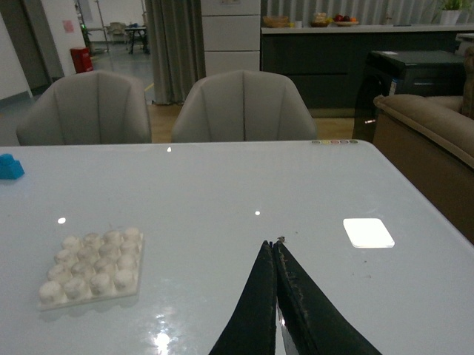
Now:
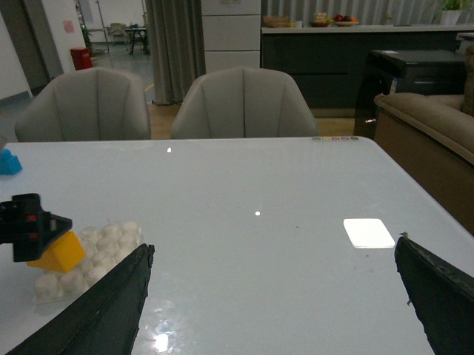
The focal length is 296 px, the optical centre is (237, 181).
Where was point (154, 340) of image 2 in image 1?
[156, 346]
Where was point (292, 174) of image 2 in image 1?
[292, 179]
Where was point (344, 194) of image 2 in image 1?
[343, 198]
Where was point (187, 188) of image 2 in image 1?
[188, 193]
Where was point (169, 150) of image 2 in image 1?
[169, 152]
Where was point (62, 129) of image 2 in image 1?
[63, 131]
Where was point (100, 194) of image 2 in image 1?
[102, 198]
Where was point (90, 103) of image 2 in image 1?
[91, 106]
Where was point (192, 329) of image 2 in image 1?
[193, 335]
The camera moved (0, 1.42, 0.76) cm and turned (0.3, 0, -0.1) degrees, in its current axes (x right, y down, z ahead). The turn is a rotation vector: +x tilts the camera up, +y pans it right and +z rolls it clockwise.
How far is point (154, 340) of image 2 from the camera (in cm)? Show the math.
Match in image 1: (156, 346)
Lens distortion: small
Without the rotation = (156, 346) rotated by (-0.3, 0, 0.1) degrees = (155, 348)
Parallax in y = 348 − 340 = 8 px, too small to triangulate
Estimated depth ≈ 34.7 cm
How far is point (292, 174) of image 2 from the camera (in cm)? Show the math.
Match in image 1: (292, 179)
Lens distortion: small
Without the rotation = (292, 179) rotated by (-0.3, 0, 0.1) degrees = (292, 181)
Parallax in y = 181 − 174 = 7 px, too small to triangulate
Estimated depth ≈ 69.8 cm
